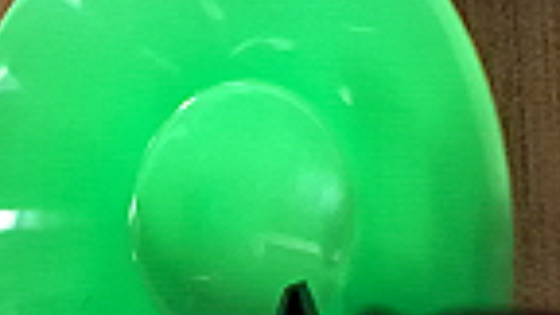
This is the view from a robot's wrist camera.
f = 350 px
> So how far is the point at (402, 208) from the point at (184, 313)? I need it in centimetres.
13.8
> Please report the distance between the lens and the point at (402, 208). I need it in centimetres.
12.1
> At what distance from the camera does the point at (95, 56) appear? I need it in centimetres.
18.2
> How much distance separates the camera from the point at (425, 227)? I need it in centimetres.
10.8
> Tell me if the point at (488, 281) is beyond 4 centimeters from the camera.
Yes
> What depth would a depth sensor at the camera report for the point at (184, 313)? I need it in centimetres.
19.5
